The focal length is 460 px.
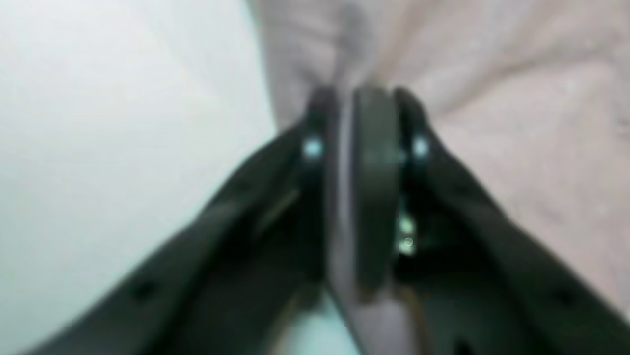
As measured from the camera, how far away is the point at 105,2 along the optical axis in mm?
104

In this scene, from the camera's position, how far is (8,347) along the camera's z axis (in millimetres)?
101

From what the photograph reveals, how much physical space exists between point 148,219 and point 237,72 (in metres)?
0.04

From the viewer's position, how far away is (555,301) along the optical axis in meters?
0.06

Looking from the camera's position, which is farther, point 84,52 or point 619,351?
point 84,52

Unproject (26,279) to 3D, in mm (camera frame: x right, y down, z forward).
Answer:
(-59, 21, 102)

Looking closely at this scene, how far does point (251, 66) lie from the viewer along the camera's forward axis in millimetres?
115

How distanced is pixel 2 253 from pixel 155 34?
55mm

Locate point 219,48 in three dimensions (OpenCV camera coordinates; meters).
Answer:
(-0.023, -0.031, 0.113)

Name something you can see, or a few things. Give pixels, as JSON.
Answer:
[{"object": "t-shirt", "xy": [566, 49]}]

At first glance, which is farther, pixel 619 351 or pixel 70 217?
pixel 70 217

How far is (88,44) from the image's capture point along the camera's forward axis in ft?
0.34

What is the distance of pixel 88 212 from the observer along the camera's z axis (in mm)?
106

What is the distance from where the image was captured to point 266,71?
11.5 cm

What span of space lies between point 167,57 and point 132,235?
0.135 feet

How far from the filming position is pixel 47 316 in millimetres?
103

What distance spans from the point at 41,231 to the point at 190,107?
1.58 inches
